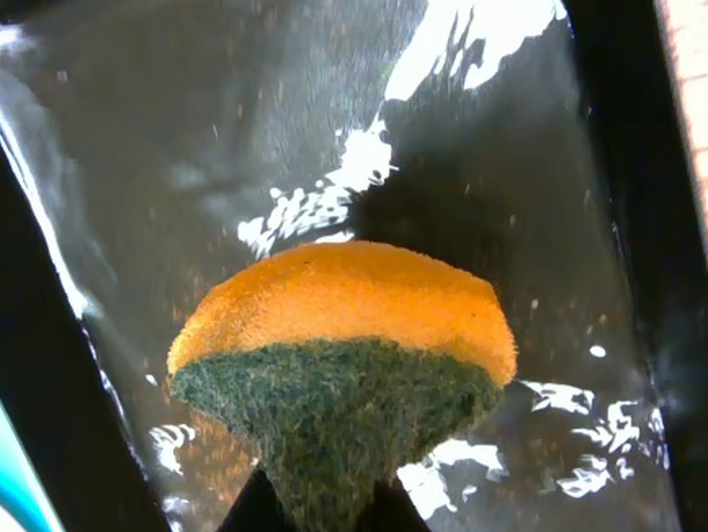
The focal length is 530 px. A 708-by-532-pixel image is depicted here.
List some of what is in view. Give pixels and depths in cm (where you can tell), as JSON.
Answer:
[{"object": "sponge", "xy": [344, 396]}, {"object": "wet black tray", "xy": [622, 182], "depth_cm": 14.4}]

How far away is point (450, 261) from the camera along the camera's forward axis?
16.1 cm

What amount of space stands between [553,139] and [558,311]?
50 millimetres

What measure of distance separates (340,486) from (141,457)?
0.15 m

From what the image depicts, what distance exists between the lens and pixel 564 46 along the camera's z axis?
142 millimetres

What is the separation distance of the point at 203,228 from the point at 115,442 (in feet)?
0.28

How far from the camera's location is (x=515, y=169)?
152mm

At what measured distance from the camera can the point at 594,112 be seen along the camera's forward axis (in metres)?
0.14

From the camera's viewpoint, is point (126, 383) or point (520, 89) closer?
point (520, 89)

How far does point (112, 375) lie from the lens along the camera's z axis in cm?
18.5

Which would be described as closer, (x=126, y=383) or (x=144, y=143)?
(x=144, y=143)

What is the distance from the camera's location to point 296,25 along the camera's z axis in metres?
0.15

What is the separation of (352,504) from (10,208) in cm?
15.5

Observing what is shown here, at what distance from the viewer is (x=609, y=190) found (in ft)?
0.49

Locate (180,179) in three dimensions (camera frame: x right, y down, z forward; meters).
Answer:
(-0.055, -0.027, 0.164)

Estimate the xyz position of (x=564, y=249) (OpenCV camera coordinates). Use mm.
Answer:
(61, -5, 156)

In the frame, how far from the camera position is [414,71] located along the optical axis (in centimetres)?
14.9

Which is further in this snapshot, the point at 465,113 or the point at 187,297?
the point at 187,297
